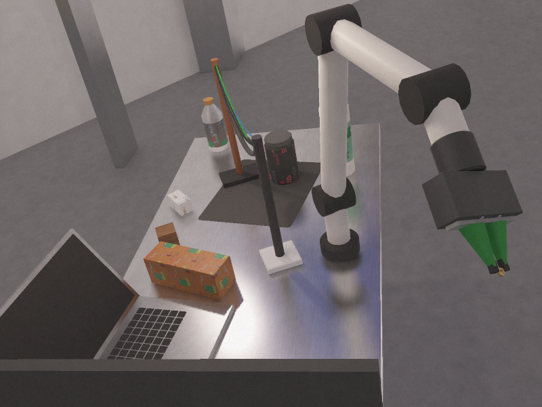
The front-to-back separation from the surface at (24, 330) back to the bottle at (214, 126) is 0.71 m.
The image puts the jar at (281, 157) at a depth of 1.55 m.
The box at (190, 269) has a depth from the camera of 1.25 m.
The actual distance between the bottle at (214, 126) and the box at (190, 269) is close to 0.64 m.
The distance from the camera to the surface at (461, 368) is 1.96 m.
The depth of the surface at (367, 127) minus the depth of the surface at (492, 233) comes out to 1.04 m.
